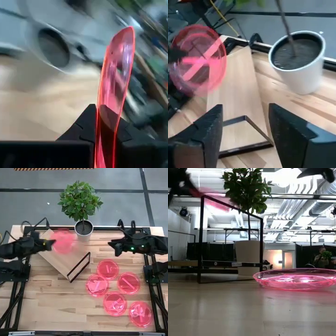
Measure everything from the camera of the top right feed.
The off-center distance of the white pot at (301, 60) from the gripper centerline is 0.160 meters to the right.
Judging by eye, the white pot at (301, 60) is 0.368 meters from the camera.
